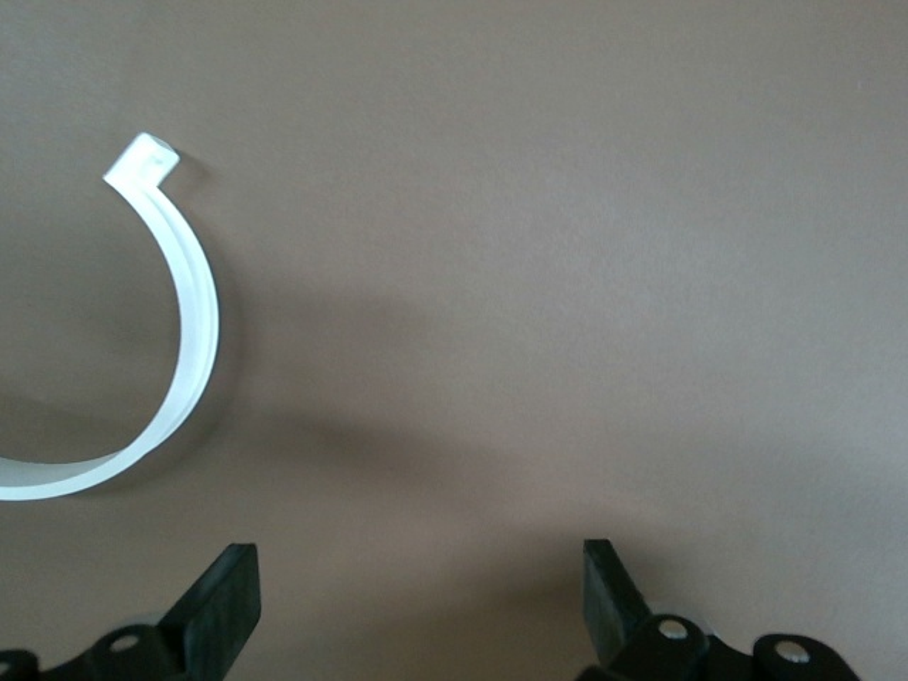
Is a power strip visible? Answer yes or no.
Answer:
no
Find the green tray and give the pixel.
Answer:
not visible
